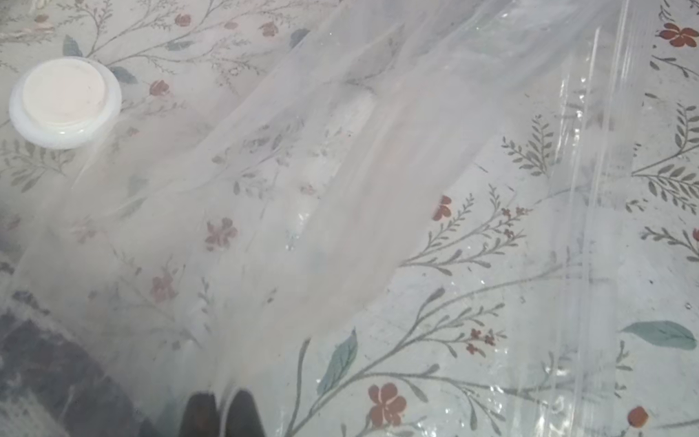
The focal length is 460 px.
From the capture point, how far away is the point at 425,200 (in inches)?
9.06

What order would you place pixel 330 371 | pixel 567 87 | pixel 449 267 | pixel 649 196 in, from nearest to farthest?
pixel 330 371 < pixel 449 267 < pixel 649 196 < pixel 567 87

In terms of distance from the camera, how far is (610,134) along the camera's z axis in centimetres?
26.0

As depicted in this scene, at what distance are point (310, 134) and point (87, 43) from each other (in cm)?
14.6

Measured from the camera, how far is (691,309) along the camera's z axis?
0.757 ft

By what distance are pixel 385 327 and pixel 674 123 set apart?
0.579 ft

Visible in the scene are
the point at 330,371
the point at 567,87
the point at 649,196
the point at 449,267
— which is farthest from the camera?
the point at 567,87

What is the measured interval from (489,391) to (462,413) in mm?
14

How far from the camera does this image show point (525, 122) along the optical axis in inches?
10.11

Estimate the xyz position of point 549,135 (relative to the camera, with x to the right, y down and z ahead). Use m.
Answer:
(0.094, -0.040, 0.255)

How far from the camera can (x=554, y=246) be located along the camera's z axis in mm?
233

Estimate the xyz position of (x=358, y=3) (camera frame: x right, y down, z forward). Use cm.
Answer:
(0.4, -12.2, 27.6)

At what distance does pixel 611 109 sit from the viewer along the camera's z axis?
0.27 m

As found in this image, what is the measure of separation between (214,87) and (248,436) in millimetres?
194

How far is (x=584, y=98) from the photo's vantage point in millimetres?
267

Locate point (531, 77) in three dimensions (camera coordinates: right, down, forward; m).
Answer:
(0.092, -0.071, 0.268)

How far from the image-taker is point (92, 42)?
0.24 meters

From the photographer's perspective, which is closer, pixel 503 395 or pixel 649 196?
pixel 503 395

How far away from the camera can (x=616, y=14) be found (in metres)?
0.29

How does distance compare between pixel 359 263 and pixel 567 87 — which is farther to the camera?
pixel 567 87

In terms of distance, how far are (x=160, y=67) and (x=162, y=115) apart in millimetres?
33

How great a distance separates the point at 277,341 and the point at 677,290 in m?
0.17
